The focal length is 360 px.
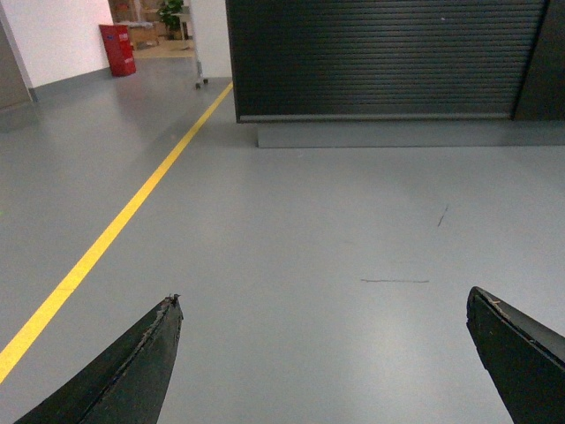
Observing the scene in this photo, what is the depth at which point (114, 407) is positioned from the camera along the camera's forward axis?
69 millimetres

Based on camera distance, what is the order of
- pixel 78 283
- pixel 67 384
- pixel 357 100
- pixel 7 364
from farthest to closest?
pixel 357 100 → pixel 78 283 → pixel 7 364 → pixel 67 384

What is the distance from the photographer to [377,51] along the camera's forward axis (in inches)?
59.87

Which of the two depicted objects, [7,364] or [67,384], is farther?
[7,364]

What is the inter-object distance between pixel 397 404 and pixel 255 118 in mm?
1347

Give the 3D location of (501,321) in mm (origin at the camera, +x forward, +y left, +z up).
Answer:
(84, -50, -24)

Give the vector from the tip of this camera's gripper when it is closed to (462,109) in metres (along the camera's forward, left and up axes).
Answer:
(1.536, -0.783, 0.532)

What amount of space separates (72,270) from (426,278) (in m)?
0.976

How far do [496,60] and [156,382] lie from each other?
1.868 meters

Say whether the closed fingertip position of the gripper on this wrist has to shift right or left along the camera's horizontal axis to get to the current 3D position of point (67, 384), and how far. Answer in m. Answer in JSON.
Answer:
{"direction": "left", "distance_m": 0.052}

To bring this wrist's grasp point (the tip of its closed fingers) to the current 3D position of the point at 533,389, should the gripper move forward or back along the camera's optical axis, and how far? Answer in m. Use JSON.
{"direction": "back", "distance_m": 0.024}

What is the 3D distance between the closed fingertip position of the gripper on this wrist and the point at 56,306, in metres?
1.002

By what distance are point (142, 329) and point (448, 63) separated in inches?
69.87

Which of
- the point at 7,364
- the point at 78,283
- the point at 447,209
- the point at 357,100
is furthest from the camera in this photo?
the point at 357,100

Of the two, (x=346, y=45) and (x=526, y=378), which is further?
(x=346, y=45)

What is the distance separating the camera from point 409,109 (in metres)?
1.640

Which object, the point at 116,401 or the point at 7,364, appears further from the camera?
the point at 7,364

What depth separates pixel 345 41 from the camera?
4.935ft

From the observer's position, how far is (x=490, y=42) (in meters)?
1.501

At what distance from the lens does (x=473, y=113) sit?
64.76 inches

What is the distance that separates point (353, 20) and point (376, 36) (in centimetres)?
11.8

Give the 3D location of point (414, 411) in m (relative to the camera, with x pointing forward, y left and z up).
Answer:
(0.651, -0.228, -0.358)

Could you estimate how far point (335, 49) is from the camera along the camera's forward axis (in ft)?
4.987

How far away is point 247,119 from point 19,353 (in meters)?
1.244

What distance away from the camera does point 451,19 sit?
146.1 centimetres

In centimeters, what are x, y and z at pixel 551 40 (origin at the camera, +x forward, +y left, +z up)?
(148.4, -109.4, 75.2)

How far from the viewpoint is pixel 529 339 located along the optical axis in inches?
2.99
